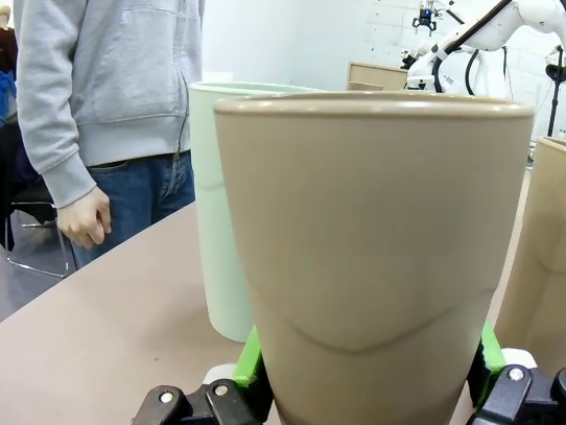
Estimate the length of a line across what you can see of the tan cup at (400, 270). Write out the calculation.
Actual size ≈ 5.8 cm
Edges: (244, 270), (501, 270)
Apparent size = 501 − 244 = 257 px
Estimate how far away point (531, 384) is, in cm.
8.3
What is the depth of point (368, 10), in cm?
328.9
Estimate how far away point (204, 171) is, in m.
0.20
